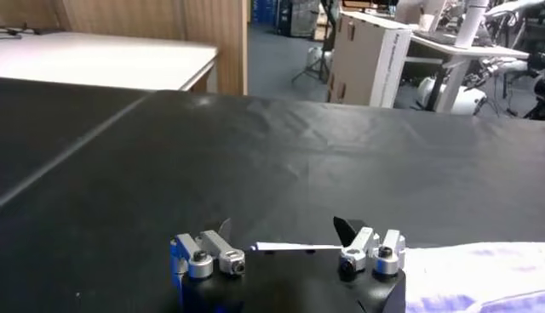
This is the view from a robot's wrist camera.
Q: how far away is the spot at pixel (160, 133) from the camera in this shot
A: roughly 17.7 in
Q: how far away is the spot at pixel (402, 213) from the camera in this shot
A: roughly 12.8 in
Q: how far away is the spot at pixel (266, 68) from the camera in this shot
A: roughly 152.1 in
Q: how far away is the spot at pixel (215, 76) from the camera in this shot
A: roughly 45.6 in
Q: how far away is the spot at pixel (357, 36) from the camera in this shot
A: roughly 52.7 in
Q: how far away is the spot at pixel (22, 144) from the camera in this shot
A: roughly 15.8 in
